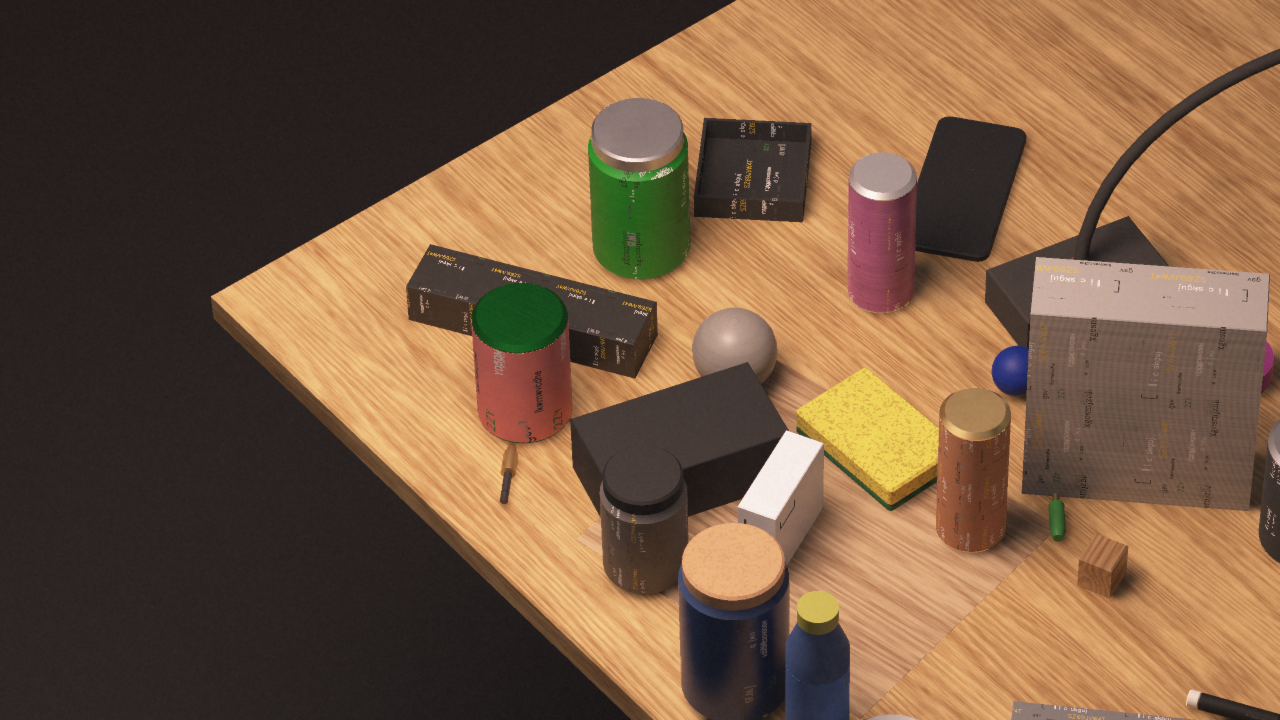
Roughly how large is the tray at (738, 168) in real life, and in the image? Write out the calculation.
Actual span ≈ 9.0 cm
Endpoints: (697, 167), (807, 172)
Span in pixels = √((807 - 697)² + (172 - 167)²) = 110 px
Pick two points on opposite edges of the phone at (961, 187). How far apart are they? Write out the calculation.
Actual span ≈ 7.5 cm
Endpoints: (920, 174), (1006, 202)
Span in pixels = √((1006 - 920)² + (202 - 174)²) = 90 px
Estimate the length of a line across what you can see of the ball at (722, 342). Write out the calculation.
Actual span ≈ 6.4 cm
Endpoints: (694, 339), (776, 348)
Span in pixels = √((776 - 694)² + (348 - 339)²) = 82 px
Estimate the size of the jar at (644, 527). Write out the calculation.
Actual span ≈ 11.5 cm
Endpoints: (642, 445), (646, 593)
Span in pixels = √((646 - 642)² + (593 - 445)²) = 148 px
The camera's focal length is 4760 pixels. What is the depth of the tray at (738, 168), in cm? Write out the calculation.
Distance = focal length × actual span / span in pixels = 4760 × 9.0 / 110 = 389.5 cm
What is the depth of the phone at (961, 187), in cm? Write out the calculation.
Distance = focal length × actual span / span in pixels = 4760 × 7.5 / 90 = 396.7 cm
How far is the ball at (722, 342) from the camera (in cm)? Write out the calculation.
Distance = focal length × actual span / span in pixels = 4760 × 6.4 / 82 = 371.5 cm
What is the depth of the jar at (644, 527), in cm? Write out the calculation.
Distance = focal length × actual span / span in pixels = 4760 × 11.5 / 148 = 369.9 cm
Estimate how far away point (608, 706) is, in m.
4.591
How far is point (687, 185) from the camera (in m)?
3.769
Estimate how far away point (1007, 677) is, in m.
3.518
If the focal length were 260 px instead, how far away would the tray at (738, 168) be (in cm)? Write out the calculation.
Distance = focal length × actual span / span in pixels = 260 × 9.0 / 110 = 21.3 cm
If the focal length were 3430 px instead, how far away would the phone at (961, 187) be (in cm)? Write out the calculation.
Distance = focal length × actual span / span in pixels = 3430 × 7.5 / 90 = 285.8 cm
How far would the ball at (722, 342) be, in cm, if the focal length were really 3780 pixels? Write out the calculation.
Distance = focal length × actual span / span in pixels = 3780 × 6.4 / 82 = 295.0 cm
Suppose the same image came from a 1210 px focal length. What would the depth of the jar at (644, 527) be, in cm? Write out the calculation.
Distance = focal length × actual span / span in pixels = 1210 × 11.5 / 148 = 94.0 cm
